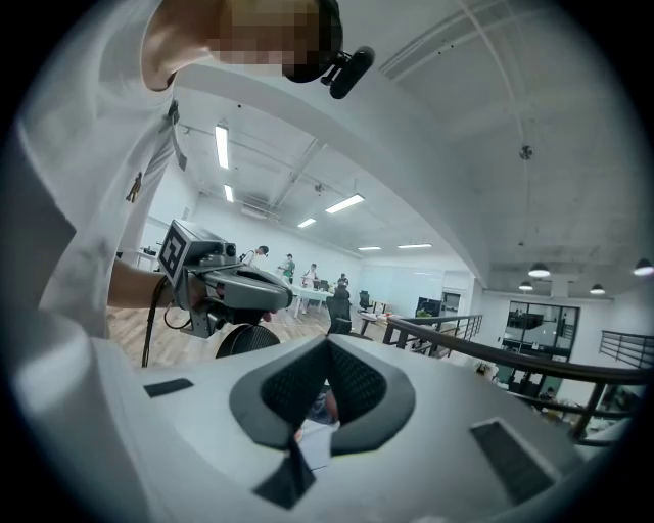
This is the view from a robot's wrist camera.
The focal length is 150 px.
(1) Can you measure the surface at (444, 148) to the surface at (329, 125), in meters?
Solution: about 1.739 meters
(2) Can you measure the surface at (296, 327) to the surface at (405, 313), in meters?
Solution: about 3.836 meters
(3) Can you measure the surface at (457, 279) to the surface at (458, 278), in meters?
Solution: about 0.047 meters
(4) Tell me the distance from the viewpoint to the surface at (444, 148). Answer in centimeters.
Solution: about 145.6 centimeters
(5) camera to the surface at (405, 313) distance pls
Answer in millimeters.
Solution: about 4877 millimeters
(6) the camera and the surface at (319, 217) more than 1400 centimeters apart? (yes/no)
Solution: no
